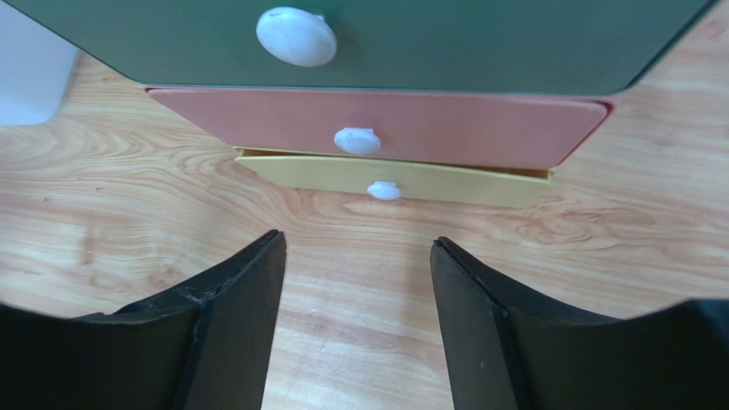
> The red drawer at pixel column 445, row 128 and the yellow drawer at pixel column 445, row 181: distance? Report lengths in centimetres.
7.0
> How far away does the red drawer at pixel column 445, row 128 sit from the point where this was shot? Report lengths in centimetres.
14.8
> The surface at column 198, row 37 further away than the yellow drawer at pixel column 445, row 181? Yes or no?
No
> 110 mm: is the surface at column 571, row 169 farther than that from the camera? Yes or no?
Yes
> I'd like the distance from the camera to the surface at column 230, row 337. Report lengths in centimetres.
8.9
